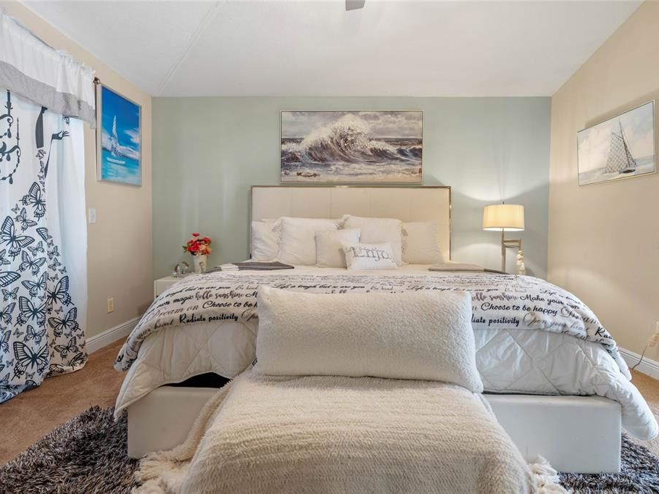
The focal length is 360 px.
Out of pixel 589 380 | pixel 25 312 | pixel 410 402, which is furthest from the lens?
pixel 25 312

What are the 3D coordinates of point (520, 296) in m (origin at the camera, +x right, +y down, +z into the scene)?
(0.74, 0.19, 1.38)

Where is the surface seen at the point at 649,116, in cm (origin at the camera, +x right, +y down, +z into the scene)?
(206, -84, 231)

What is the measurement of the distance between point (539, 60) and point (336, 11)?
5.87ft

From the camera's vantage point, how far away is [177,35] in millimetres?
2690

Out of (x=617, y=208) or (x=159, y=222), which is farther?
(x=159, y=222)

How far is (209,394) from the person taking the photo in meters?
1.34

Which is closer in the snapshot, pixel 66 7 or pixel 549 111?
pixel 66 7

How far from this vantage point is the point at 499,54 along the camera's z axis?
9.69 ft

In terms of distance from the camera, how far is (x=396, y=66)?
306cm

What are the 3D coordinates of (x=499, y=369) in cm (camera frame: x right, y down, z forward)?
(64, 46, 134)

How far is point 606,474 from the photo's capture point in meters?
1.32

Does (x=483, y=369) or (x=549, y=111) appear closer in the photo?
(x=483, y=369)

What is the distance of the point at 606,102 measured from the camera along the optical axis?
107 inches

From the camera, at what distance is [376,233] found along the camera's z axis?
9.13ft

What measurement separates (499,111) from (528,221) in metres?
1.09

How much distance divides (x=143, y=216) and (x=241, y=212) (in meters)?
0.91

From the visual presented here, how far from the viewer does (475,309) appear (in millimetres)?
1341

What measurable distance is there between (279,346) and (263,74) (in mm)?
2764

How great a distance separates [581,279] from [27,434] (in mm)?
3784

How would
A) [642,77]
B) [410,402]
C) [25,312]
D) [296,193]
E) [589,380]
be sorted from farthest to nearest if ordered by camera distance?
[296,193] → [642,77] → [25,312] → [589,380] → [410,402]

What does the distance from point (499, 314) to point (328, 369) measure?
0.68 metres

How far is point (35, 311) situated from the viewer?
204 centimetres
